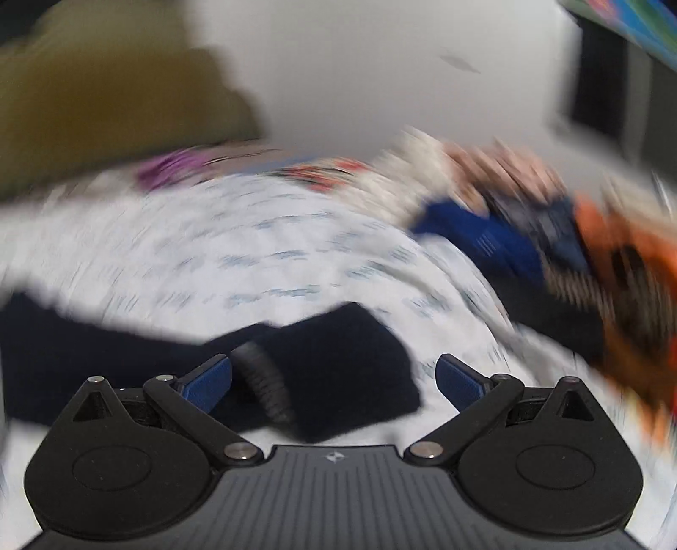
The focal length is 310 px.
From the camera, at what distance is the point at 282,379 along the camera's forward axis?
0.527ft

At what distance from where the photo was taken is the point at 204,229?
389 millimetres

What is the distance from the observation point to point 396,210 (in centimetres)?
49.5

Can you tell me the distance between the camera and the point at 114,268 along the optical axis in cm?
29.8

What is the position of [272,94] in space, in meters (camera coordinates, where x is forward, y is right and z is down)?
(1.713, -0.406, -1.195)

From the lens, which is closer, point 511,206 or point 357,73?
point 511,206

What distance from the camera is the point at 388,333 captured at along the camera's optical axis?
20.2 centimetres

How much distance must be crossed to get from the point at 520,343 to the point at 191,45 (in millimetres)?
1668

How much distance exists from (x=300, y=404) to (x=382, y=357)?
0.059 metres

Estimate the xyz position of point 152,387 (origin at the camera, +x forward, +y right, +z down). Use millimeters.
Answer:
(78, -54, 31)

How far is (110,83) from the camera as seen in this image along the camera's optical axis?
79.1cm

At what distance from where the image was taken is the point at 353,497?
0.145ft

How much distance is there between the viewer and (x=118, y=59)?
0.760m

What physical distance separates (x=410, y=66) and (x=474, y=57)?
1.186 ft

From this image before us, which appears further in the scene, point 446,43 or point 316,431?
point 446,43

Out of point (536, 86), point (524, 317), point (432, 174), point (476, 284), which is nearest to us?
point (524, 317)

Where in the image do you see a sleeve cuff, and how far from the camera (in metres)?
(266, 385), 0.163 metres

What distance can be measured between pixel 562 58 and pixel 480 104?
2.007 feet
